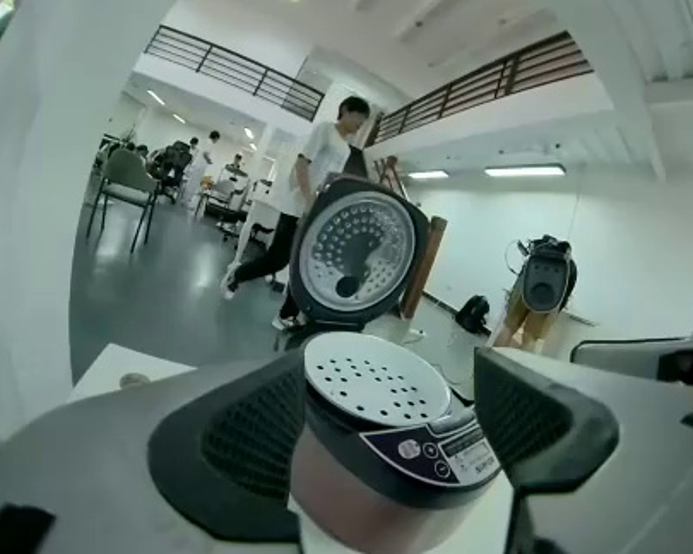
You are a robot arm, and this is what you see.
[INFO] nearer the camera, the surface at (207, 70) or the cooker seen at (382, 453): The cooker seen at (382, 453)
